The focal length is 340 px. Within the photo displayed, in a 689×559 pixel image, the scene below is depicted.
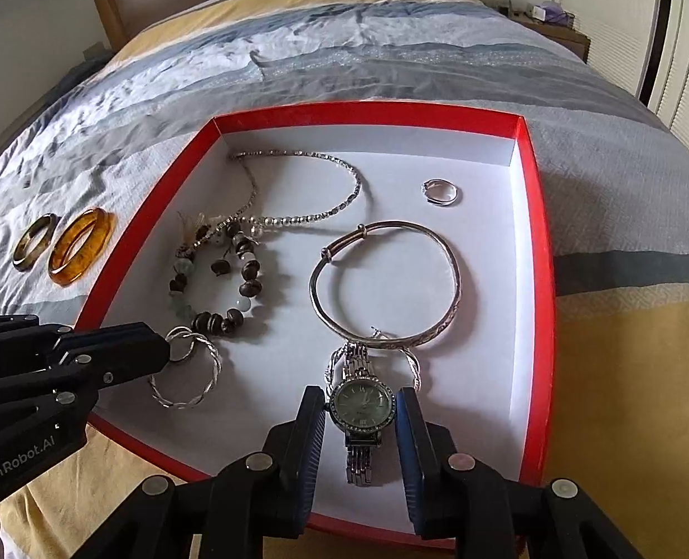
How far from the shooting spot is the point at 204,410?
0.14m

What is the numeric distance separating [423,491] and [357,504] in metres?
0.05

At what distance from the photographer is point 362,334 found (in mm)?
145

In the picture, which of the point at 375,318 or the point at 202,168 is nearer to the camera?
the point at 375,318

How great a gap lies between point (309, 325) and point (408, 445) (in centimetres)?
7.9

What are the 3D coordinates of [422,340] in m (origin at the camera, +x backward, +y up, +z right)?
(-0.137, -0.025, 0.032)

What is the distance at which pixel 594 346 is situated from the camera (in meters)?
0.12

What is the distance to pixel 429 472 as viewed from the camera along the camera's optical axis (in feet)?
0.23

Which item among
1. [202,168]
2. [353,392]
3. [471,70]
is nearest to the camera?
[353,392]

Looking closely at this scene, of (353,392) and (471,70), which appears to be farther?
(471,70)

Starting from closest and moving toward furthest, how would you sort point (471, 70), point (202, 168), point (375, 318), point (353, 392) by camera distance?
point (353, 392), point (375, 318), point (202, 168), point (471, 70)

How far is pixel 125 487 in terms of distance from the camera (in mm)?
113

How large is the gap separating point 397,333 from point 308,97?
0.25 metres

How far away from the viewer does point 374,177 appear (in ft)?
0.65

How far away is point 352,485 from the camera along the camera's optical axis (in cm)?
10.9

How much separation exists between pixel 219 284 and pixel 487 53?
464 mm

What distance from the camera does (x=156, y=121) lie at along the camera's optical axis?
361 mm

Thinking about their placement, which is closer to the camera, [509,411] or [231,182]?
[509,411]

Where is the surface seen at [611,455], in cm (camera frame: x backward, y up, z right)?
(-9.0, -6.6, 10.3)

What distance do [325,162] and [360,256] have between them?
0.08 m

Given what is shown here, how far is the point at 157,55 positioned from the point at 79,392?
47.28 inches

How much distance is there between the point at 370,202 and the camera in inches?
7.43

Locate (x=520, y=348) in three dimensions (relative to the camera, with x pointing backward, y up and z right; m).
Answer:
(-0.124, -0.027, 0.071)
